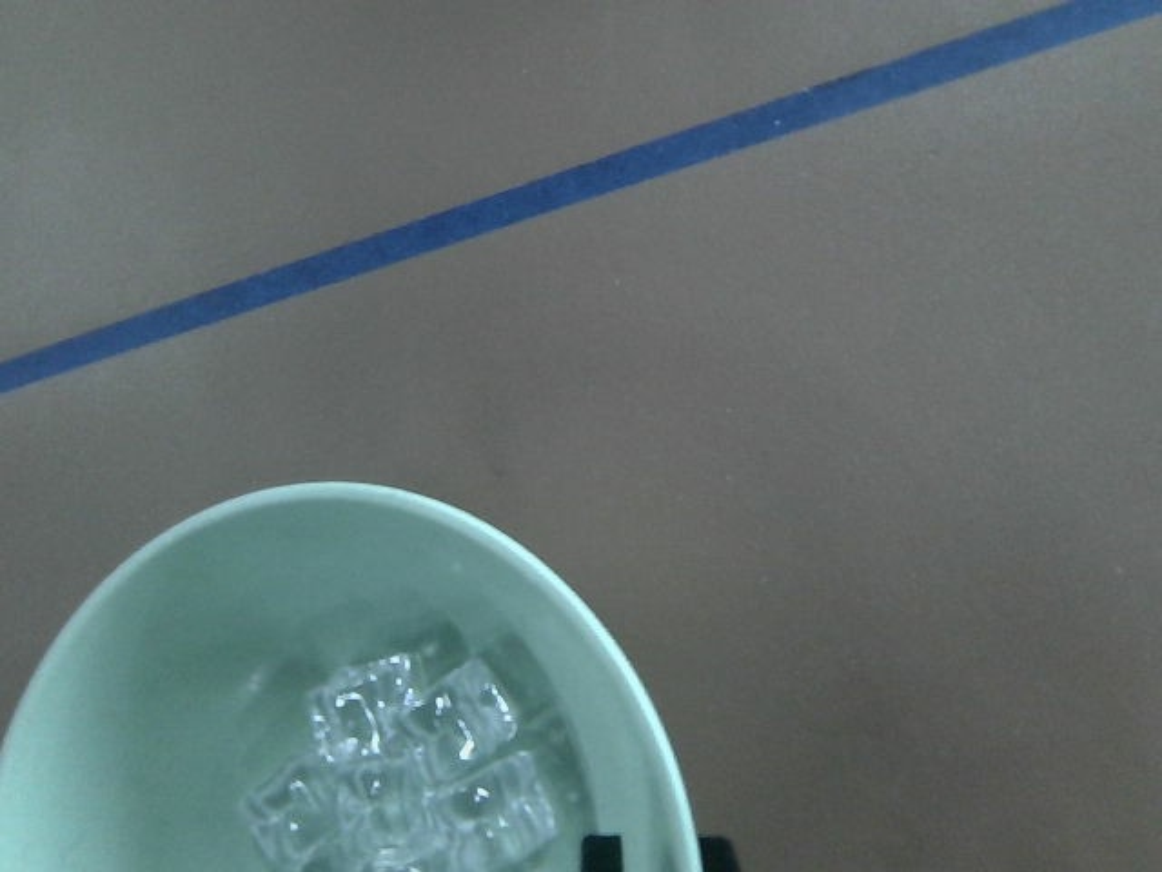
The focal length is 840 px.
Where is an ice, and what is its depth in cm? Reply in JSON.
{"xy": [498, 812], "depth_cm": 18.1}
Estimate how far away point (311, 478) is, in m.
0.21
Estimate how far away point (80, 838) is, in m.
0.17
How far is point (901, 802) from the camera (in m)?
0.17
